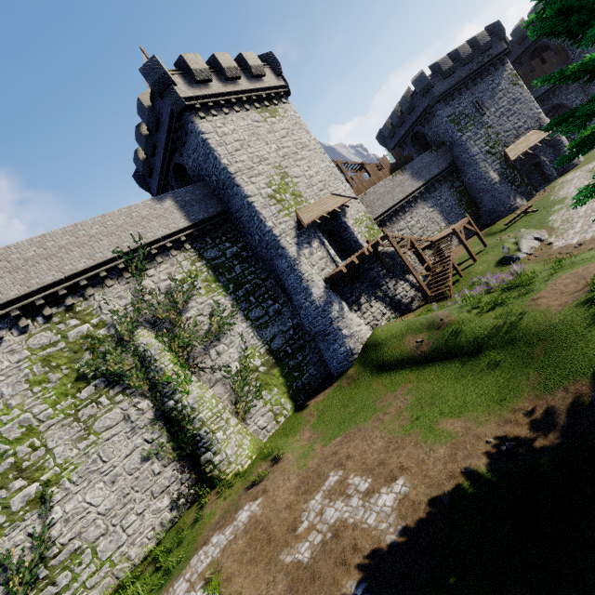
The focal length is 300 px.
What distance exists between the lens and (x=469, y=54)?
99.0 feet

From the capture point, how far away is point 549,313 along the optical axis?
35.8ft

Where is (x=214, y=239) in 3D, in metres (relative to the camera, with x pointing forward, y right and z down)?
(20.50, -5.73, -4.00)

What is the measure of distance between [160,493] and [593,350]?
59.9 feet

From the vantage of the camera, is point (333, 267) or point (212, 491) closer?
point (212, 491)

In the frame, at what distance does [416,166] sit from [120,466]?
34220mm

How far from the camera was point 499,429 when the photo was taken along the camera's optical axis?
8969 millimetres

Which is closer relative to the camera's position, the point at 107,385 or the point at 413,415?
the point at 413,415

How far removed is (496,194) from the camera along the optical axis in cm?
3097

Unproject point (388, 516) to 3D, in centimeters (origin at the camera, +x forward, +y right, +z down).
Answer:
(849, 259, 625)

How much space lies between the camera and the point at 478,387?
11.3 meters

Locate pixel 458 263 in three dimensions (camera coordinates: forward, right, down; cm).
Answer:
(2575, 1396, -294)

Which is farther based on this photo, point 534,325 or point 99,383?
point 99,383

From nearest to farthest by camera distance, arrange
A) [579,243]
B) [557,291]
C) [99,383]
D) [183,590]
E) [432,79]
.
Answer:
[183,590], [557,291], [99,383], [579,243], [432,79]

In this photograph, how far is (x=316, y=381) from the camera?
21.0m

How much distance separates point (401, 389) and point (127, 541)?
14467mm

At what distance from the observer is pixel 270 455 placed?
15.3 metres

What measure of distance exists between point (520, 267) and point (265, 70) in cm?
2315

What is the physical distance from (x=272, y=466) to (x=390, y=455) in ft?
20.2

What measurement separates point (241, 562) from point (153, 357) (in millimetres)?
10016

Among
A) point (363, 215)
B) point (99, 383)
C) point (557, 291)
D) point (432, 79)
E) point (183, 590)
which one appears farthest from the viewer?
point (432, 79)

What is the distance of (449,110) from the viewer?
3088cm

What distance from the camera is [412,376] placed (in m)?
14.8
